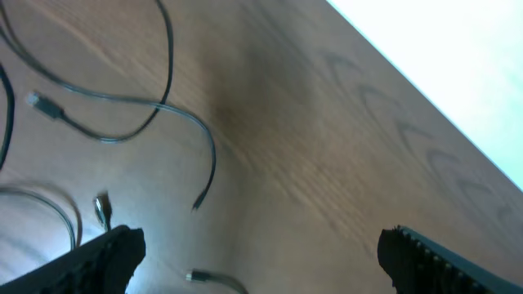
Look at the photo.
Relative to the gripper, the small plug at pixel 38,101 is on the left.
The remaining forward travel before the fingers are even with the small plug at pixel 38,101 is 24.5 centimetres.
